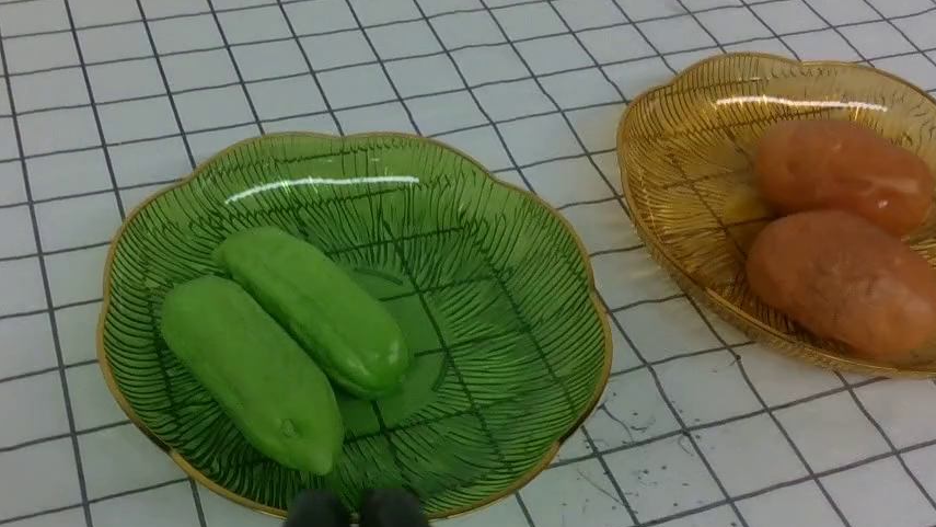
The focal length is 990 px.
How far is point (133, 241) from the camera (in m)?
0.506
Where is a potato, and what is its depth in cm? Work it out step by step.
Position in the image: (835, 273)
Edges: (815, 335), (878, 228)
Size in the image = √((878 - 815)² + (335 - 228)²) = 124 px
True size ≈ 6.2 cm
Distance = focal length · true size / size in the image = 990 · 6.2 / 124 = 49.5 cm
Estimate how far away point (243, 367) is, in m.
0.448
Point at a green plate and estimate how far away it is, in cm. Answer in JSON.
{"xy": [455, 245], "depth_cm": 55.6}
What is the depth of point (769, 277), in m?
0.522
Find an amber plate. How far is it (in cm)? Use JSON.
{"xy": [694, 122], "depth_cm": 61.5}
